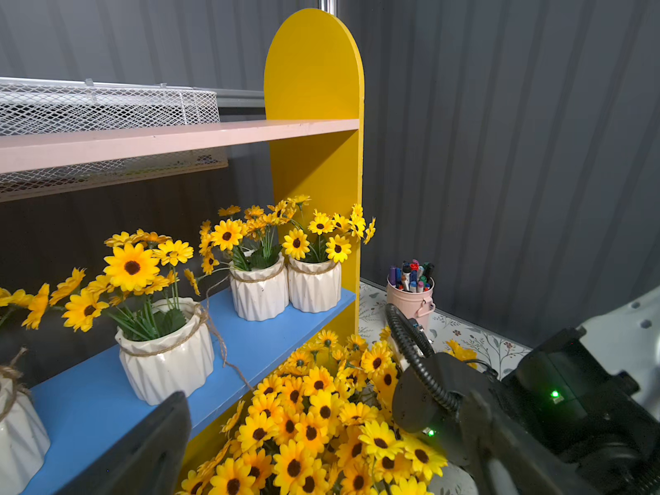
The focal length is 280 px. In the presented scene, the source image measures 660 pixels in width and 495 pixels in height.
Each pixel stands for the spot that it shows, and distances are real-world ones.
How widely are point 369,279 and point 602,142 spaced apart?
0.584 meters

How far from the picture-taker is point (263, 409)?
283 millimetres

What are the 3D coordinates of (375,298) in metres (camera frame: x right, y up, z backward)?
(0.118, -0.125, -0.722)

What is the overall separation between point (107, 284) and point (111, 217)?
0.899 ft

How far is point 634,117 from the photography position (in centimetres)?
43.1

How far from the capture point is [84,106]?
0.360 metres

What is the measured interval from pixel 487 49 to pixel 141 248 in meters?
0.634

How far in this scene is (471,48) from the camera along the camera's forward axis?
53.1 cm

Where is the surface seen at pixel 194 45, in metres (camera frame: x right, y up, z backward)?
(-0.246, 0.341, -0.495)

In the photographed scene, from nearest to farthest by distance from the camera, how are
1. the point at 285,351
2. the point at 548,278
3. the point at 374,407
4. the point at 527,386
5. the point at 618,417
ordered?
the point at 618,417, the point at 527,386, the point at 374,407, the point at 285,351, the point at 548,278

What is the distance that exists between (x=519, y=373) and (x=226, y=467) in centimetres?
26.1

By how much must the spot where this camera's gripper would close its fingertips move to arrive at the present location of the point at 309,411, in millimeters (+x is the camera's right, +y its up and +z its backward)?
(-18, -103, -180)

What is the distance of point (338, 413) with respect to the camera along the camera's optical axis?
27.3 cm

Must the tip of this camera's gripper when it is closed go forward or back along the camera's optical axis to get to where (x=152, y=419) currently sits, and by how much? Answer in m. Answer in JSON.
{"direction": "back", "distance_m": 0.018}

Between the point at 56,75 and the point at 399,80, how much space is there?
2.006 feet

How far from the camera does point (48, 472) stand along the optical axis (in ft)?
0.812

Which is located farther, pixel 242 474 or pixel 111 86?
pixel 111 86

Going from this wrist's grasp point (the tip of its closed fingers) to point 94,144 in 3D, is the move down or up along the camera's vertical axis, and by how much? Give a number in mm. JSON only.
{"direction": "up", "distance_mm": 112}

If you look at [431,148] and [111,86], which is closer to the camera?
[111,86]

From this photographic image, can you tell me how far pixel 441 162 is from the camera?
2.069ft

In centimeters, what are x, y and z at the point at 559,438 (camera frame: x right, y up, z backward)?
(16.6, -12.9, -20.4)

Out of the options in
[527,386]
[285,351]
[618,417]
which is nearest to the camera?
[618,417]

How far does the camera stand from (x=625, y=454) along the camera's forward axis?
170 mm

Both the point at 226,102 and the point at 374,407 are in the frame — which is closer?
the point at 374,407

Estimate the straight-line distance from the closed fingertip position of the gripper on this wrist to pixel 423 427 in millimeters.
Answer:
156

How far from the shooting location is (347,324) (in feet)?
1.736

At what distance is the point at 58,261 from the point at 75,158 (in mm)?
378
